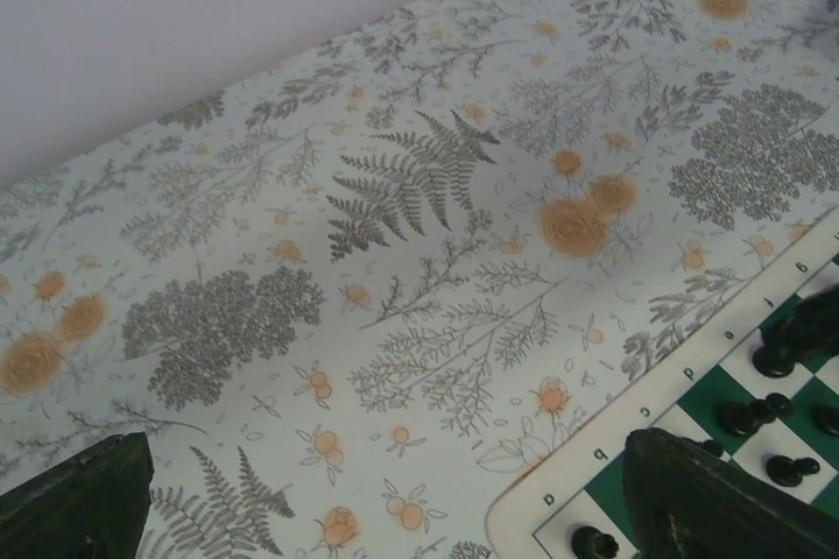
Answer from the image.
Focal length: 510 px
Give the distance from the end effector fingertips to the small black pawn @ (785, 471). Use centimeters.
Answer:
27.3cm.
Give the distance from the end effector fingertips to the chessboard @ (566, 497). Use centimeters.
Answer:
21.2cm.
